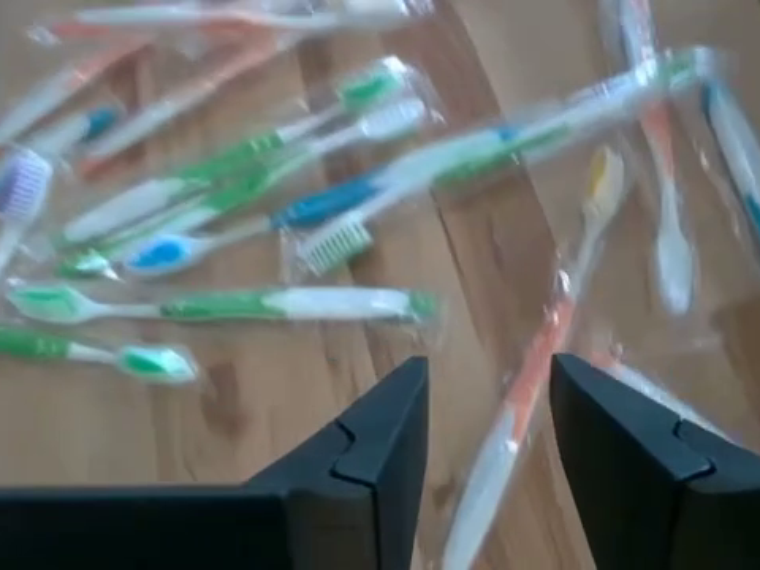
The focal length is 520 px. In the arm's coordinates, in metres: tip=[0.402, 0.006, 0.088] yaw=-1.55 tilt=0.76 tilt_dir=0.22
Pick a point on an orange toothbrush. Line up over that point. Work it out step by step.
Orange toothbrush: pixel (521, 402)
Spot straight below the gripper: (520, 425)
Gap right in the image ≈ 0.000 m
Gap up in the image ≈ 0.009 m
Image right, in the arm's axes = (cos(yaw), sin(yaw)) = (cos(-1.55), sin(-1.55)) = (0.021, -1.000)
Image up, in the arm's axes = (-sin(yaw), cos(yaw)) = (1.000, 0.021)
Move = gap right × image right + gap up × image up = 0.000 × (0.021, -1.000) + 0.009 × (1.000, 0.021) = (0.009, 0.000) m
New position = tip + move = (0.402, 0.006) + (0.009, 0.000) = (0.411, 0.006) m
Length of the move = √(0.009² + 0.000²) = 0.009 m
Lined up before the move (within 0.02 m)? 0.009 < 0.02, so yes
